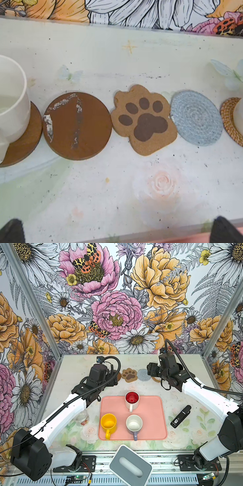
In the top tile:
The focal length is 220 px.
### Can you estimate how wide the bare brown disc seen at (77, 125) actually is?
Something like 4.3 inches.

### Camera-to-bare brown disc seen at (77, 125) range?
About 14.0 inches.

